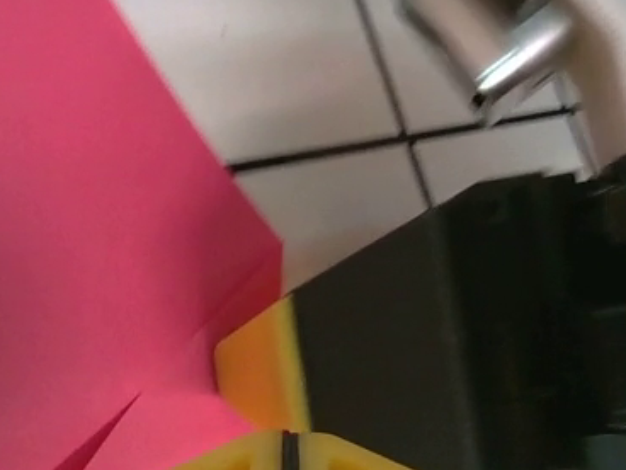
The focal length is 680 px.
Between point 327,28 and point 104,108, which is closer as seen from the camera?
point 104,108

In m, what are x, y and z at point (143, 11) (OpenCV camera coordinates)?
(-0.048, -0.063, 0.185)

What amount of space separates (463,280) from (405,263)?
0.038 feet

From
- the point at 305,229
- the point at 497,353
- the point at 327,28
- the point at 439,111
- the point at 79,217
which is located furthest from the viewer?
the point at 439,111

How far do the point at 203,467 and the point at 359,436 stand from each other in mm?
62

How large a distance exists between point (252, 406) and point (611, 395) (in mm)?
80

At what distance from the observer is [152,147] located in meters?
0.176

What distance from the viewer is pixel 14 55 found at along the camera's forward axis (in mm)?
161

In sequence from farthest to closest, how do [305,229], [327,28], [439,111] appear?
[439,111]
[327,28]
[305,229]

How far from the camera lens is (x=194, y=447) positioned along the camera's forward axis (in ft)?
0.537

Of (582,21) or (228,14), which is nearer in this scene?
(582,21)

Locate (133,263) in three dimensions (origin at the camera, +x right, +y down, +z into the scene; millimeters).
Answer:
(-45, 7, 166)

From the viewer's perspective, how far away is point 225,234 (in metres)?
0.182

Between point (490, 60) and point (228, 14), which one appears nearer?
point (490, 60)

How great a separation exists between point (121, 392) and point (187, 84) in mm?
86

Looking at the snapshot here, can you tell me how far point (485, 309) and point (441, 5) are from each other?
65mm

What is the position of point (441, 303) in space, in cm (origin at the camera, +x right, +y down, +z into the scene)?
(2.4, 1.3, 13.0)

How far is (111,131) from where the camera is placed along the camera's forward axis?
0.561ft

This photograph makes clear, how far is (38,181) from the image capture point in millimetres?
157

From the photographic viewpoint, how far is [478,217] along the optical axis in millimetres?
132

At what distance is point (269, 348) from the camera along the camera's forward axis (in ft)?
0.478

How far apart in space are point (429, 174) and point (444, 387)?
117 millimetres

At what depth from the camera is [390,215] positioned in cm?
21.9
